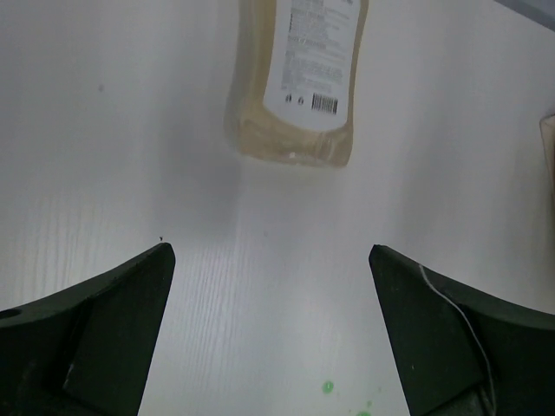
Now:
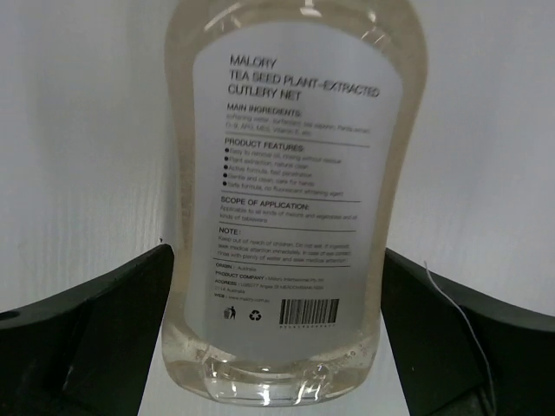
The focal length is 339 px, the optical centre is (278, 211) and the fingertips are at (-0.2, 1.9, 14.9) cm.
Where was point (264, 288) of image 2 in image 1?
[305, 85]
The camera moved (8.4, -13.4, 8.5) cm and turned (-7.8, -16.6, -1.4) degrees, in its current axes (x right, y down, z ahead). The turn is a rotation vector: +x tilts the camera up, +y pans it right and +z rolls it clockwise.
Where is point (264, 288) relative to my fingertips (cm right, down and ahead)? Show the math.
Same point in image 1: (305, 85)
Lens distortion: small
With the camera's turn undone = (305, 85) rotated by (7.8, 16.6, 1.4) degrees = (419, 19)
Shift in y = 19 − 288 = -269 px
Pixels from centre = 19 − 211 = -192 px
Depth = (focal length × move down − pixels from centre × move ahead) ÷ shift = (339 × (-13.4) − (-192) × 8.5) ÷ (-269) = (-4542.6 − (-1632)) ÷ (-269) = -2910.6 ÷ (-269) = 10.8 cm
Right of the camera = (x − centre x) × depth ÷ focal length = (264 − 278) × 10.8 ÷ 339 = -0.4 cm
Down from the camera = (y − centre y) × depth ÷ focal length = (288 − 211) × 10.8 ÷ 339 = 2.5 cm
From the fingertips = (right, down, depth) − fingertips = (-0.4, 2.5, 10.8) − (-0.2, 1.9, 14.9) = (-0.2, 0.6, -4.1) cm
Is that point where the fingertips would close? no
